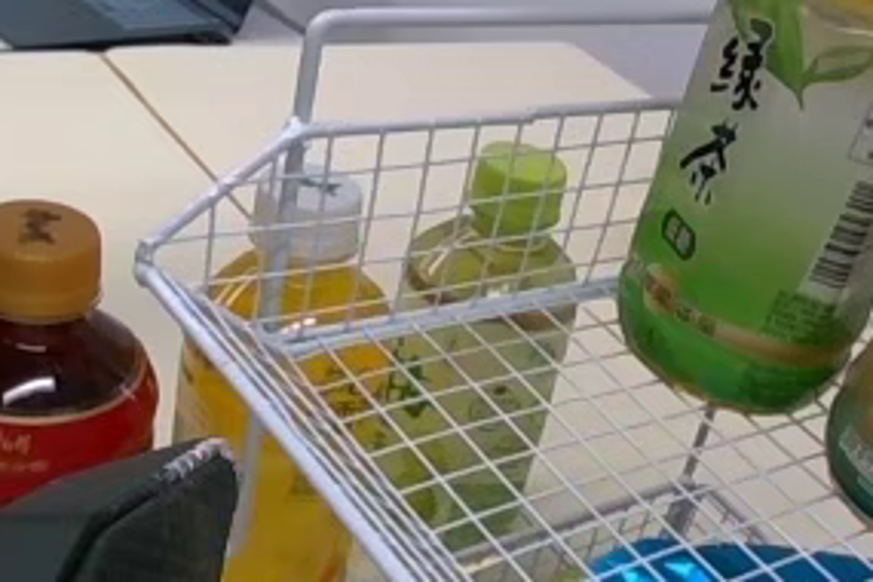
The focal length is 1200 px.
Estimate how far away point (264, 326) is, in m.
0.277
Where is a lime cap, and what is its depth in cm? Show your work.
Location: (513, 194)
Edge pixels: (467, 188), (565, 188)
Size in pixels = 565 - 467 = 98 px
Physical size: about 3.1 cm
Depth = focal length * physical size / size in pixels = 1200 * 3.1 / 98 = 38.0 cm
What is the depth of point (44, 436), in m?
0.289
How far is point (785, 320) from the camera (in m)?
0.278
